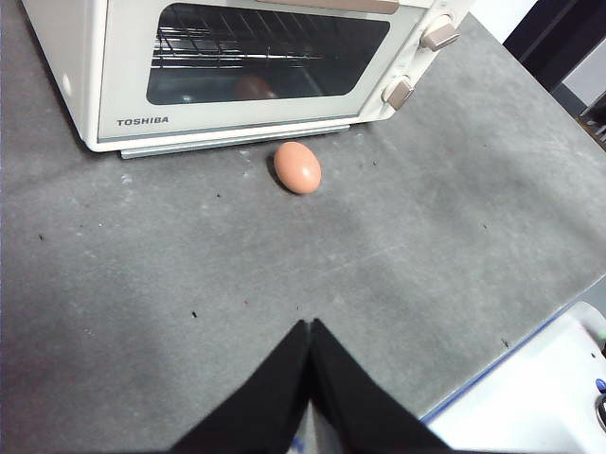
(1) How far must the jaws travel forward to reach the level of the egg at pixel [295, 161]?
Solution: 32.0 centimeters.
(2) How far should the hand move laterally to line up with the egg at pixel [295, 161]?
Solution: Left 1.5 centimeters.
